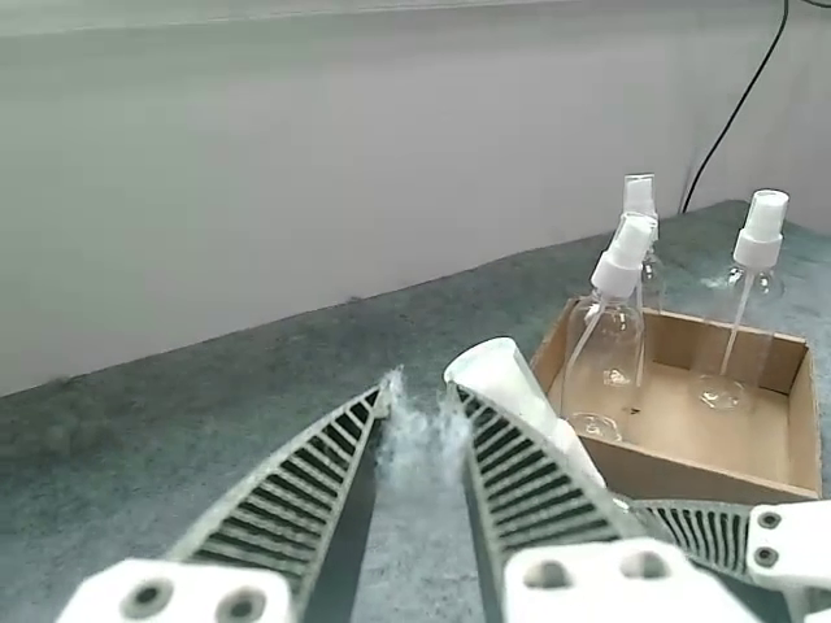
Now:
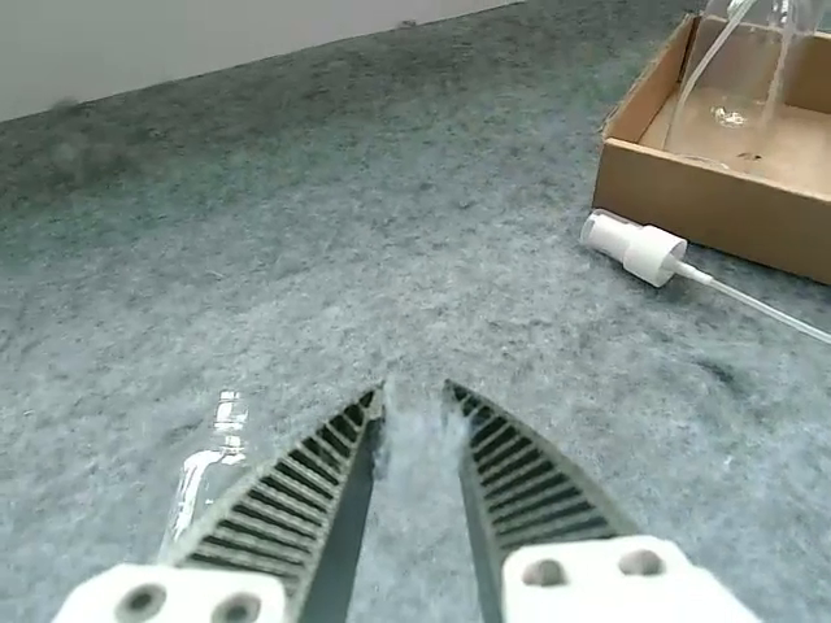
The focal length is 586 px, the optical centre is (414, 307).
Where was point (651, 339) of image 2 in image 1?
hidden
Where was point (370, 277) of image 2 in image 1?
hidden
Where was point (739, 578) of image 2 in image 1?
out of view
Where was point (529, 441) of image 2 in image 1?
on the gripper
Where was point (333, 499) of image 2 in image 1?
on the gripper
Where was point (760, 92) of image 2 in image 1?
[626, 364]
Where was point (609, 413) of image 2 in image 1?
out of view
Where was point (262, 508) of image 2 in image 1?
on the gripper
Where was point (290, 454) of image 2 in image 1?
on the gripper
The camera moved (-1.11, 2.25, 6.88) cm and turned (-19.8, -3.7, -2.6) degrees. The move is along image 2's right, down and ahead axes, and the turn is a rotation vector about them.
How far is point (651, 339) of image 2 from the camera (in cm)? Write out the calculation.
Match in image 1: hidden, so can't triangulate
Depth ≈ 24.7 cm
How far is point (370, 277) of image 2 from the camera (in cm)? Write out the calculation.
Match in image 1: hidden, so can't triangulate
Depth ≈ 28.2 cm
